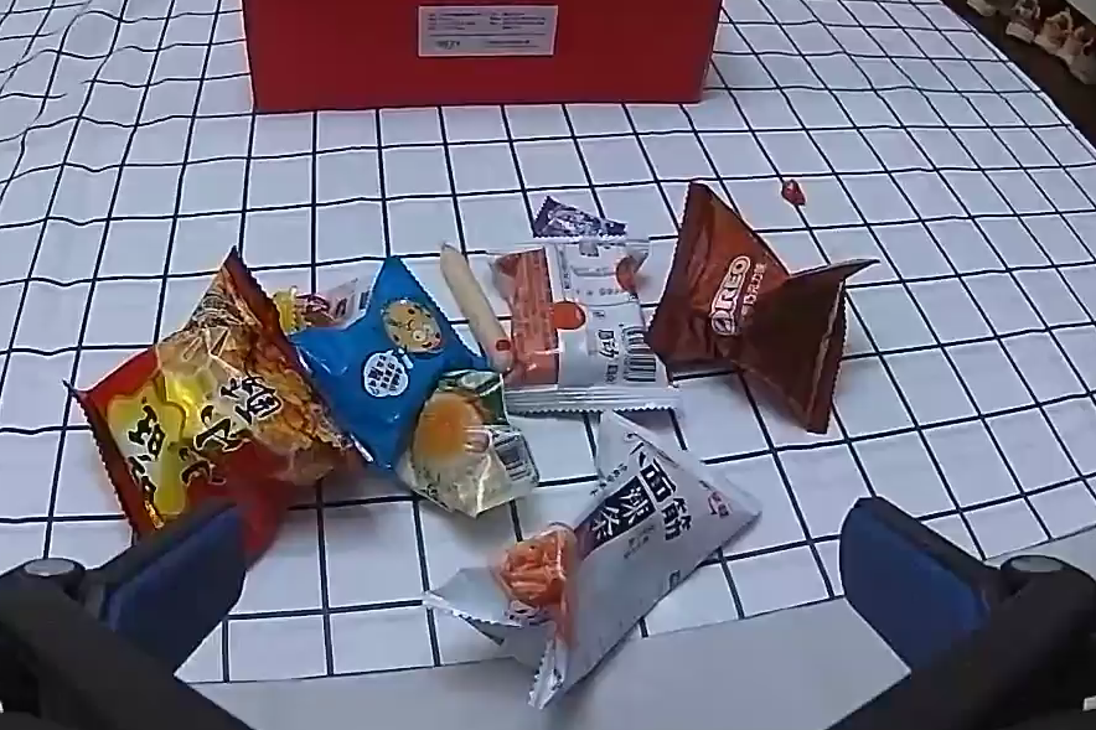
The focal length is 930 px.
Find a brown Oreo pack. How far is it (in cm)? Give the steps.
Pixel: (754, 316)
Edge pixels: (672, 270), (843, 347)
Size in pixels = √((843 - 672)² + (347 - 270)²) = 188 px
Actual size ≈ 8.3 cm
Distance = focal length × actual size / size in pixels = 930 × 8.3 / 188 = 41.1 cm
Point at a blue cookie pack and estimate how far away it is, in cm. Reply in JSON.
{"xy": [394, 366], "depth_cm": 35.5}
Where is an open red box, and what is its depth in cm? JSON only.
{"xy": [481, 31], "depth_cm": 51.3}
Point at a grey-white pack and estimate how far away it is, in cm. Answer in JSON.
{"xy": [618, 552], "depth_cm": 30.3}
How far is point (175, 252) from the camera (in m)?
0.445
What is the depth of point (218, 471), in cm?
30.8
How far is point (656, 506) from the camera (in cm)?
31.5
